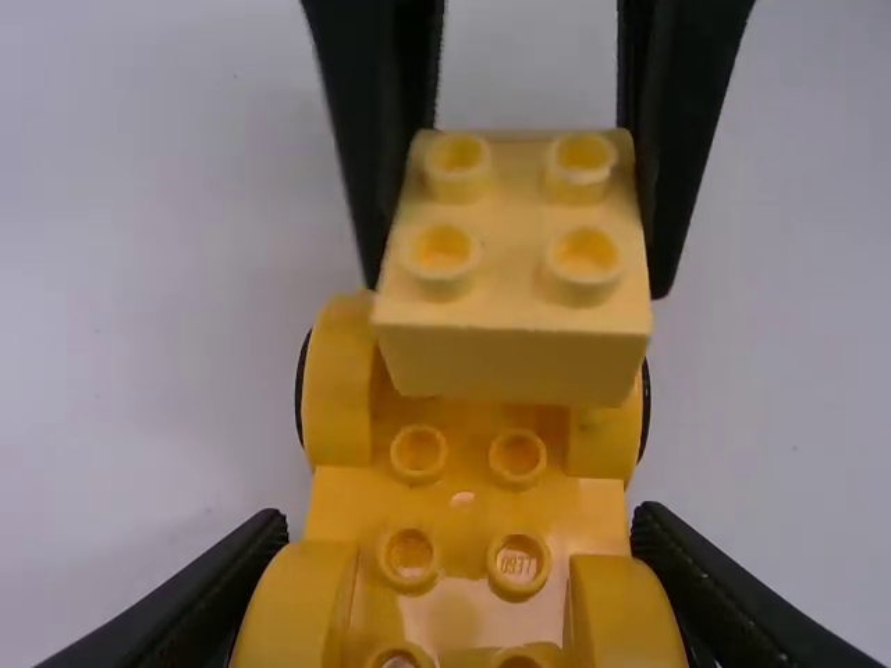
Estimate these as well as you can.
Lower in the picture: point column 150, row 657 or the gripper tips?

point column 150, row 657

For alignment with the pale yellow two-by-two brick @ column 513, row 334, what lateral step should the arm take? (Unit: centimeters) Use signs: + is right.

+0.6

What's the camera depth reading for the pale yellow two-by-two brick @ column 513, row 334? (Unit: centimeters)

6.2

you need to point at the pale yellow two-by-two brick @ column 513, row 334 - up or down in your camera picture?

up

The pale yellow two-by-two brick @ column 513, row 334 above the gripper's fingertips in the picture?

yes

